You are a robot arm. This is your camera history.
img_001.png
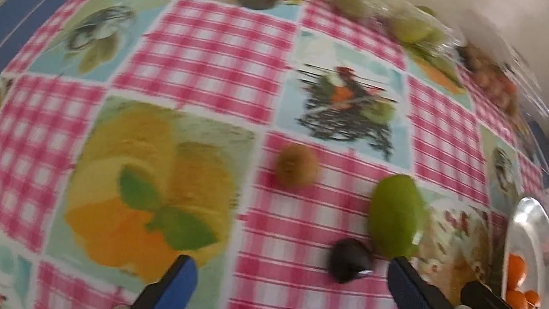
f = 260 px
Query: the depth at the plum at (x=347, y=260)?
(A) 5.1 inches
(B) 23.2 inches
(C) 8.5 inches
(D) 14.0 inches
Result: A
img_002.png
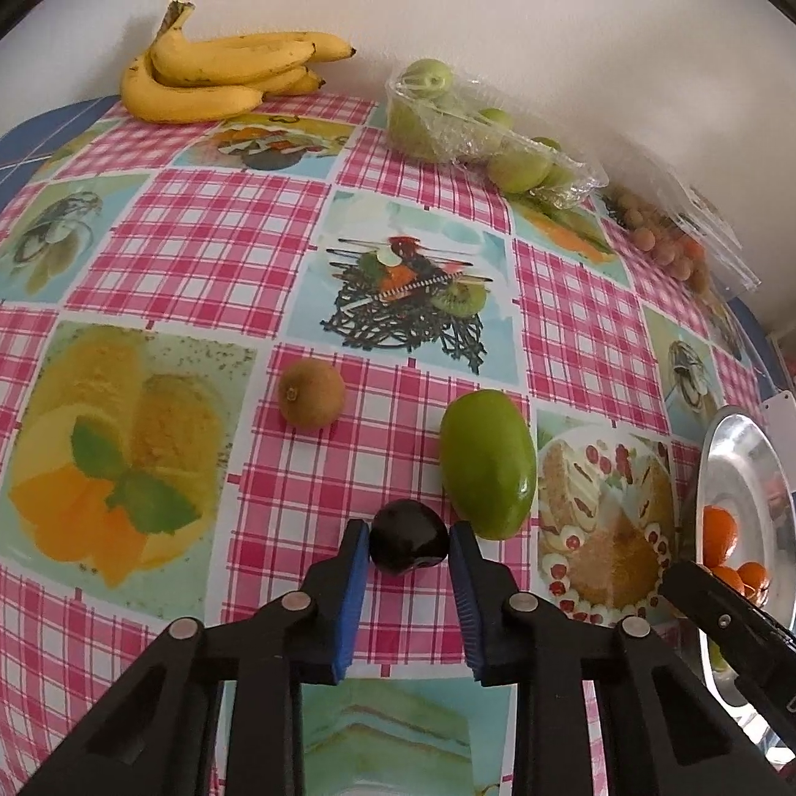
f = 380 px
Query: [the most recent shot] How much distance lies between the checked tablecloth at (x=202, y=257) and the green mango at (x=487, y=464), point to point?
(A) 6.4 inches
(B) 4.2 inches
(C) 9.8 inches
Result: A
